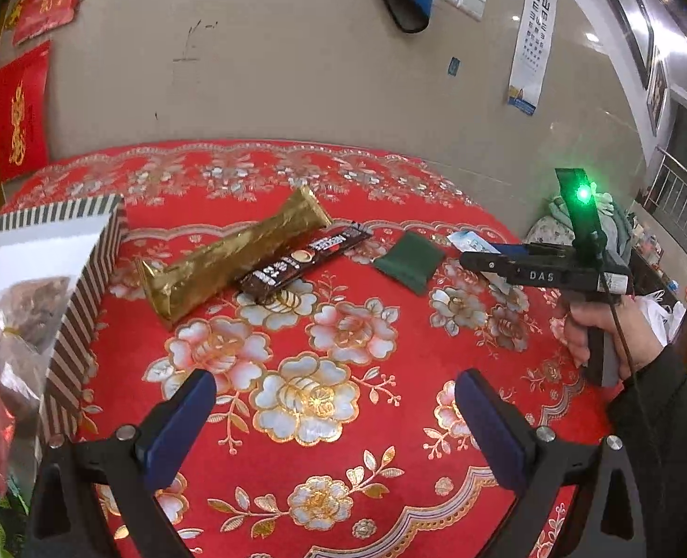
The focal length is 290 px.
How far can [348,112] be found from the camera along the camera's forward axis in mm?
523

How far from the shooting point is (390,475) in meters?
0.124

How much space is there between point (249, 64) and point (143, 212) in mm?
350

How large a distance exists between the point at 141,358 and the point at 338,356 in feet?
0.403

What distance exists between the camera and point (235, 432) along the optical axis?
0.402 feet

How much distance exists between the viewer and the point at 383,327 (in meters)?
0.206

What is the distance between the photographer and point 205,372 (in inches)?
3.79

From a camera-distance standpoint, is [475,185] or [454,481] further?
[475,185]

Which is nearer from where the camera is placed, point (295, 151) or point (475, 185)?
point (295, 151)

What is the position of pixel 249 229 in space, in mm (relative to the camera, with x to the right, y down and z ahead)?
(-67, -36, 196)

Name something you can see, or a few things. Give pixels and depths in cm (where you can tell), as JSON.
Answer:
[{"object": "gold packet", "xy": [236, 256], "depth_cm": 18.7}, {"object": "striped box", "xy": [81, 293]}, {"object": "table", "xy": [386, 434], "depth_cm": 14.3}]

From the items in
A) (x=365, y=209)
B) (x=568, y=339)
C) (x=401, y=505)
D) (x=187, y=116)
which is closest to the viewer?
(x=401, y=505)

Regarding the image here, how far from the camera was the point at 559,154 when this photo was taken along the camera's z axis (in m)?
0.850

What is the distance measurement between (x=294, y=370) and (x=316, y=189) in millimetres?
261

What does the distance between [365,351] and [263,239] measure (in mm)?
109

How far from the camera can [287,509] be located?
0.100 meters

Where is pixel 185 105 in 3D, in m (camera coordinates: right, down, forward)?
(-0.277, -0.313, 0.387)

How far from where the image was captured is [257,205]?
29.3cm
